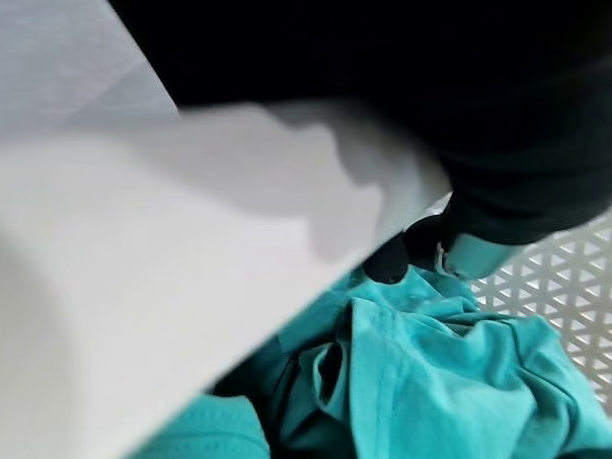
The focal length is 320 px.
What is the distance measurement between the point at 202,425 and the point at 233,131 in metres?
0.077

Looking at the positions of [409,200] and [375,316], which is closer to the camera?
[409,200]

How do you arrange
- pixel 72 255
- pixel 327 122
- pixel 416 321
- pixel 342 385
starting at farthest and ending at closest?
pixel 416 321 → pixel 342 385 → pixel 327 122 → pixel 72 255

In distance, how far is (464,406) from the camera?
0.103 meters

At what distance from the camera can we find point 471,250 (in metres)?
0.087

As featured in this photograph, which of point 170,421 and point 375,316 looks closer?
point 170,421

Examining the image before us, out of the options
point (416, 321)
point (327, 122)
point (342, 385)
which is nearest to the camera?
point (327, 122)

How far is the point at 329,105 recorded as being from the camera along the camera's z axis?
69 millimetres

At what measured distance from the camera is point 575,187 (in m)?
0.060

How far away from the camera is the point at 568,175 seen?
0.189 ft

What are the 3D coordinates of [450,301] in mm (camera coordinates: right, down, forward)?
(79, 39, 169)

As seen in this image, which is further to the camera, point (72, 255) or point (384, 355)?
point (384, 355)

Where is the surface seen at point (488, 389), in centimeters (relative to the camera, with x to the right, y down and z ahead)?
(6.9, 6.0, 11.4)

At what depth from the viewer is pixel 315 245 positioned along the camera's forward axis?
64mm

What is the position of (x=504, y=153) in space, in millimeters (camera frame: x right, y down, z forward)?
(37, -14, 60)

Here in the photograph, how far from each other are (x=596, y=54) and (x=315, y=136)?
4.4 cm

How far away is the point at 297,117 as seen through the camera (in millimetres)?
65

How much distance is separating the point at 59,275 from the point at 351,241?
0.050 m

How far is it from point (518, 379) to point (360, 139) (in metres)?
0.122

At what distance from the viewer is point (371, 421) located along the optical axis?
9.7cm

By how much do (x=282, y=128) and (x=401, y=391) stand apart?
92 mm

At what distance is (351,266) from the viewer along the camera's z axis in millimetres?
71
